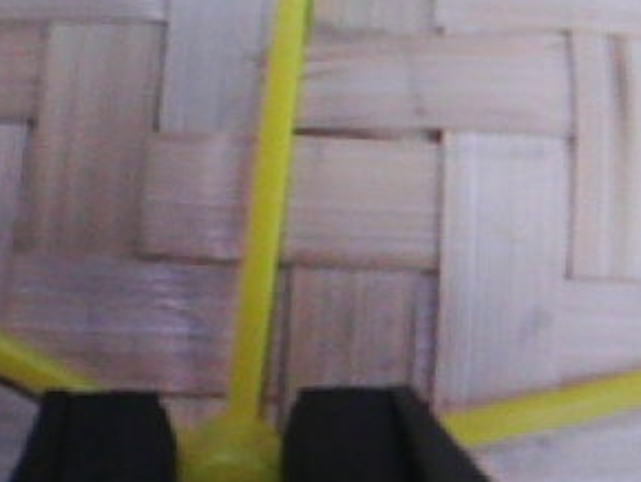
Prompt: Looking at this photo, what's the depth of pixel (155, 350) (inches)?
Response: 5.0 in.

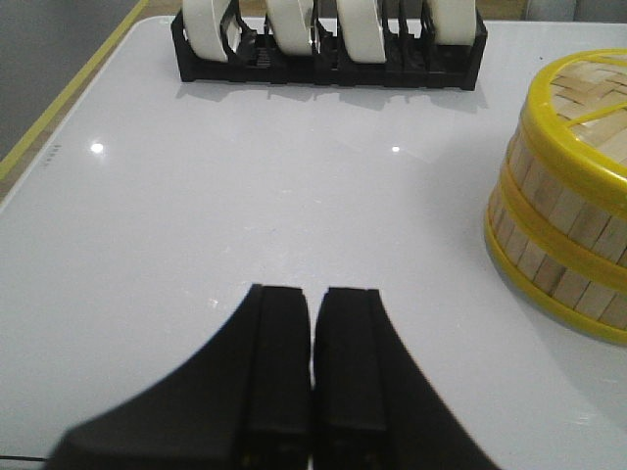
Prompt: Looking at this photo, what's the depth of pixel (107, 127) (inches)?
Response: 23.3 in.

